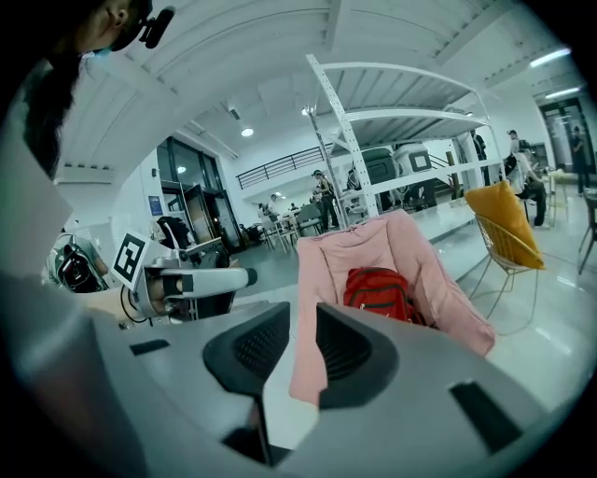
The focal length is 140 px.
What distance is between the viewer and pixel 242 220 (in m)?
5.307

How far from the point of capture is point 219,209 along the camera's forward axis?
4.660 meters

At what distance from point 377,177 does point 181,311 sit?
3.435ft

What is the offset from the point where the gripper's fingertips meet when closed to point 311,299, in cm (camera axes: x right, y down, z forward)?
(4.5, 22.5, 47.8)

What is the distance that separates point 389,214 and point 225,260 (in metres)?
2.271

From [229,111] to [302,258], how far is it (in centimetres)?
549.5

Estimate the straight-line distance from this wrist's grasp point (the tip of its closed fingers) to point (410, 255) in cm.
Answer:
66.3

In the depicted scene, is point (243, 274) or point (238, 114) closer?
point (243, 274)

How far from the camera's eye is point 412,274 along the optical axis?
52.5cm

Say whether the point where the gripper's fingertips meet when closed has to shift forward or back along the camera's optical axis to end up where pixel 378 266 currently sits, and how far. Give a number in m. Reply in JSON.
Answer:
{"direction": "forward", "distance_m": 0.544}

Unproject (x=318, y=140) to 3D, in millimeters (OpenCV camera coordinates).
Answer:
(149, -876, 1156)

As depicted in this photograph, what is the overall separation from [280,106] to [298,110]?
802mm

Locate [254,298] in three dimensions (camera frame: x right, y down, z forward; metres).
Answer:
(-0.531, 0.693, 1.438)

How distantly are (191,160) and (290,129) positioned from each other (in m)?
4.172

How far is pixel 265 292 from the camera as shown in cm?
148.9

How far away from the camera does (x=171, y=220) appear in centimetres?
223.4

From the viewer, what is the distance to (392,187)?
0.671 meters

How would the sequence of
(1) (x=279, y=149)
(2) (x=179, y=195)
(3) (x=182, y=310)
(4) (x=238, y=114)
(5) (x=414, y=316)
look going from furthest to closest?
(1) (x=279, y=149)
(4) (x=238, y=114)
(2) (x=179, y=195)
(5) (x=414, y=316)
(3) (x=182, y=310)

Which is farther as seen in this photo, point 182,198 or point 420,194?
point 182,198

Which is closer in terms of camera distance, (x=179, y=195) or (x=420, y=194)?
(x=420, y=194)

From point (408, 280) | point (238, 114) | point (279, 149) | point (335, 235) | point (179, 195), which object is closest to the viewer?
point (408, 280)

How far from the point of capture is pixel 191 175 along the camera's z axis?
389.2 cm

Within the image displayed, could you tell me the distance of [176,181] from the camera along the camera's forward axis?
3178 millimetres

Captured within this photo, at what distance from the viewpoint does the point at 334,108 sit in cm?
60.5

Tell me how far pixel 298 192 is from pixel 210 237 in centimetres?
388.8

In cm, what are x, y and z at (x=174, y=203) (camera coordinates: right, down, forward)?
(-368.9, -91.3, 322.0)

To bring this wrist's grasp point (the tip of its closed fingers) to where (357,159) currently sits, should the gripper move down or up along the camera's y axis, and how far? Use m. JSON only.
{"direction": "up", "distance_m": 0.446}
